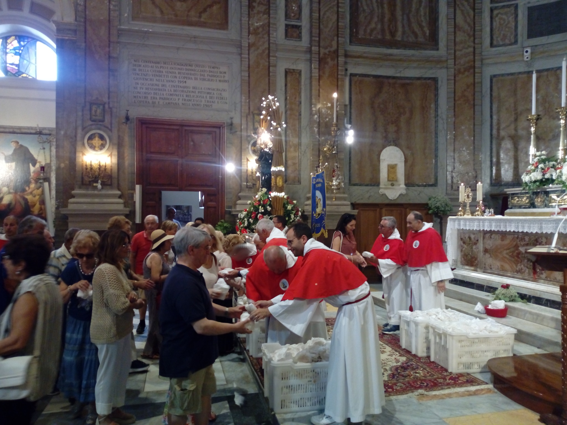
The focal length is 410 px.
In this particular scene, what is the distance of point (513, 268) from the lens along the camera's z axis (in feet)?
23.6

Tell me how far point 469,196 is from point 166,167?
7512 mm

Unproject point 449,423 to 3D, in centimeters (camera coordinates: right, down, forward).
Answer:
(142, 180, 352)

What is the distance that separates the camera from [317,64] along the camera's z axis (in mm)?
11500

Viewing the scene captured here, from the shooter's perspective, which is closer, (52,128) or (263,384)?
(263,384)

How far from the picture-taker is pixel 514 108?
11906 millimetres

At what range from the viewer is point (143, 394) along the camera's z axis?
4211 millimetres

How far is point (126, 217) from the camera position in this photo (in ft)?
33.4

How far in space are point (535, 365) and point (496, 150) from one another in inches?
365

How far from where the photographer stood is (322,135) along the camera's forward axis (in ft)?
37.8

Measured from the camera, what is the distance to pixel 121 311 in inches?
127

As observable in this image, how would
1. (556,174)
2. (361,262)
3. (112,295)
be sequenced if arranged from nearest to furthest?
(112,295)
(361,262)
(556,174)

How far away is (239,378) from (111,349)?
1.76 metres

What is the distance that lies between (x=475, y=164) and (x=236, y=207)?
7.08 m

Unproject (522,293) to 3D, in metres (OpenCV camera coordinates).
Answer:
(3.85, 1.31, 6.64)

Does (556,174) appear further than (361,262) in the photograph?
Yes

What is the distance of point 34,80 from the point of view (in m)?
14.4

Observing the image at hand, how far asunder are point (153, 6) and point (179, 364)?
10.7 m

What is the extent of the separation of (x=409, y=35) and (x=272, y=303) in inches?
447

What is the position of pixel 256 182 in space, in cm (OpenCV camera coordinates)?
(-72, -81, 1095)

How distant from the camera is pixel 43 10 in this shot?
1364 cm

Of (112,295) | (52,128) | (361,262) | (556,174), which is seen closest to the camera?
(112,295)

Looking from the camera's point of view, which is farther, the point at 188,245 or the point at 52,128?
the point at 52,128
